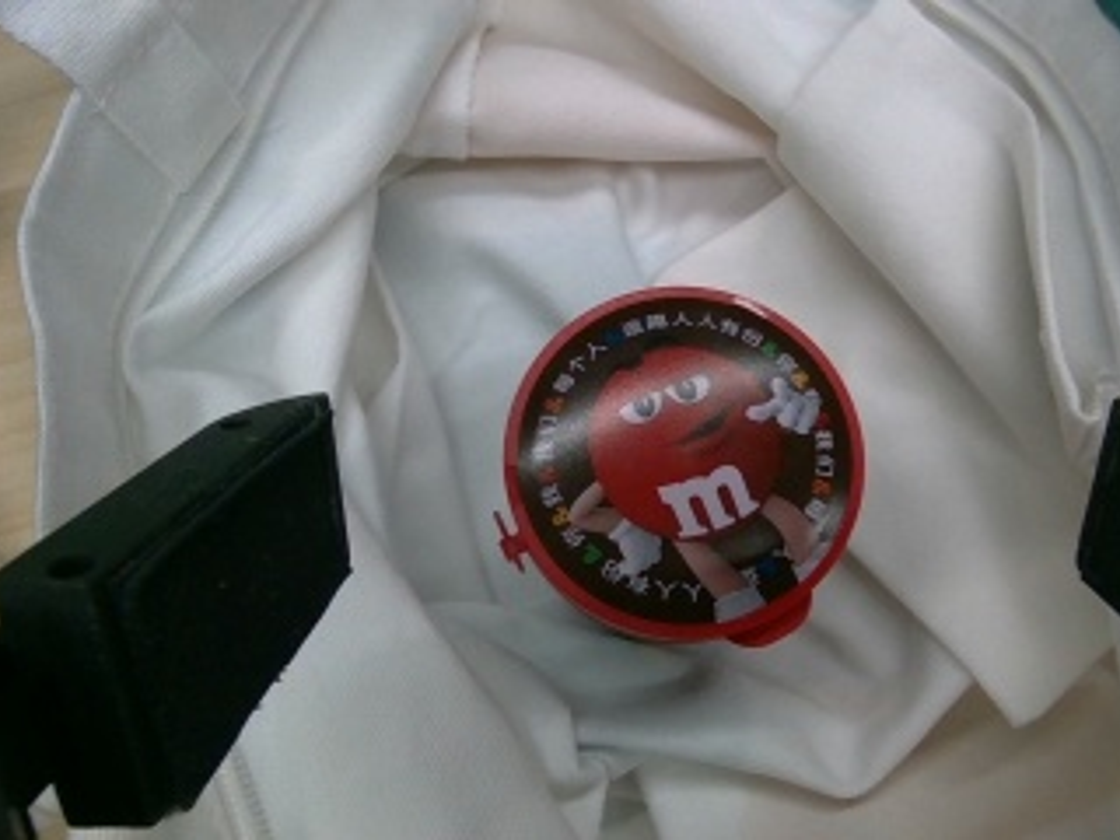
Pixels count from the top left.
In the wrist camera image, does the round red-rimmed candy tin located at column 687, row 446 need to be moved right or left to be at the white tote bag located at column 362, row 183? left
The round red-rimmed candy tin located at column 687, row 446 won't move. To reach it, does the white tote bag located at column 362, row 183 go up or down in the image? down
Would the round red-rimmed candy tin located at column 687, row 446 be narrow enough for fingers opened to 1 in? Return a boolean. False
